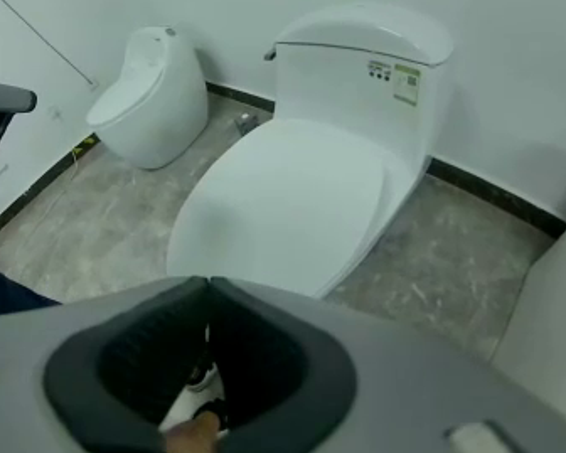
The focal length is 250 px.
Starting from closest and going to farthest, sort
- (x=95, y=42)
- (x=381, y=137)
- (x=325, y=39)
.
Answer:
1. (x=325, y=39)
2. (x=381, y=137)
3. (x=95, y=42)

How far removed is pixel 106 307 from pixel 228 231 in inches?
17.07

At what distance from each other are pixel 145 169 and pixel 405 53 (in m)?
1.312

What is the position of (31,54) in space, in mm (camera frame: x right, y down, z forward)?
(-1536, -989, 824)

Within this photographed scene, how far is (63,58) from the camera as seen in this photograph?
997 millimetres

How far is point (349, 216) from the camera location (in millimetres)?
471

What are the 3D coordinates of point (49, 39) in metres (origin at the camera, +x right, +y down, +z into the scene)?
(-1.428, -1.107, 0.855)

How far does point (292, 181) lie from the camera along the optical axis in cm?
52.3

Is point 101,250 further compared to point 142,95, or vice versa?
point 101,250

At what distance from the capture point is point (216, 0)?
2.687 ft

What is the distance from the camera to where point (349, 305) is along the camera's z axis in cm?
83.4

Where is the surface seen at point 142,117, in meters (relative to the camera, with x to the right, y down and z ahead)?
(-0.620, -0.473, 0.943)

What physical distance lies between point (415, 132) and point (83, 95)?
1.961m

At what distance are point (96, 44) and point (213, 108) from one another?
983mm

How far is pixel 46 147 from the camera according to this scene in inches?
49.61

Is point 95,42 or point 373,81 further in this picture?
point 95,42

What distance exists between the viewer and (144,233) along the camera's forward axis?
1.086m

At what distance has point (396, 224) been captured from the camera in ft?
3.039

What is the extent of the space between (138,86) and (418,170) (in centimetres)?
114.8

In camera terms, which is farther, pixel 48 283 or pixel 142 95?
pixel 48 283

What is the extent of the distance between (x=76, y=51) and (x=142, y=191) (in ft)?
3.699

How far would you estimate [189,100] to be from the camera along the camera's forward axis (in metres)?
1.115

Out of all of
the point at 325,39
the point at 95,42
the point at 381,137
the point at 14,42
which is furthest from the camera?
the point at 95,42
